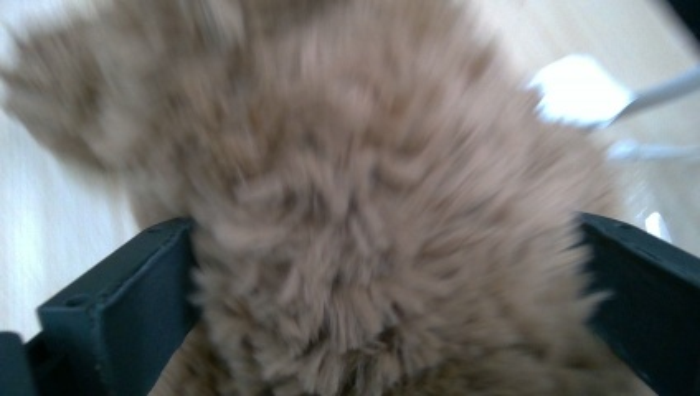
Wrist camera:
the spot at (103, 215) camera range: 7.0 in
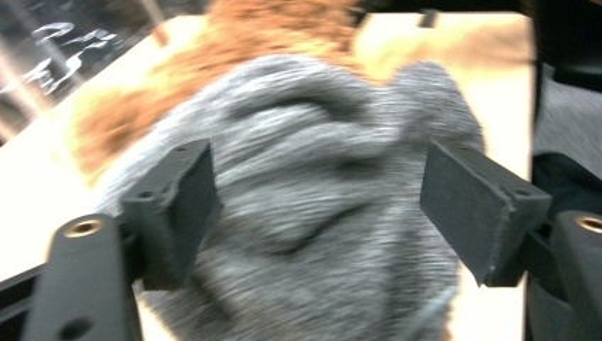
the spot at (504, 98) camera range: 11.8 in
